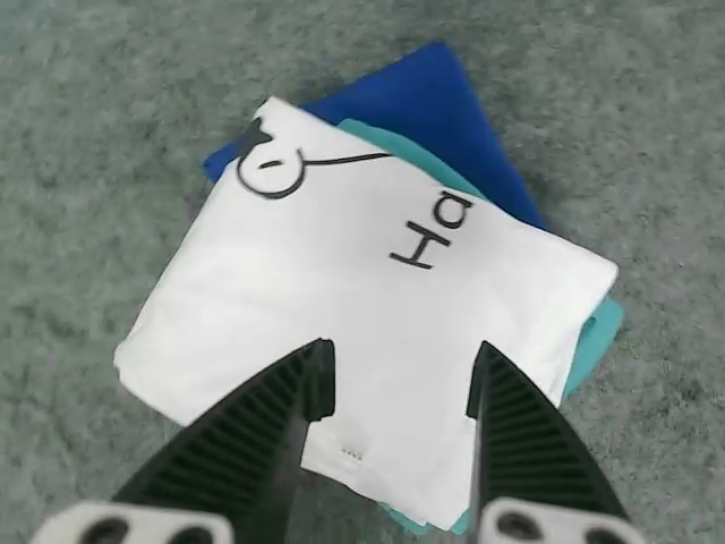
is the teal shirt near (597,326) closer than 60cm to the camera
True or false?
True
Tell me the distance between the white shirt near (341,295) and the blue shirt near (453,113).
12.2cm
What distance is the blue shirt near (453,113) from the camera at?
26.0cm
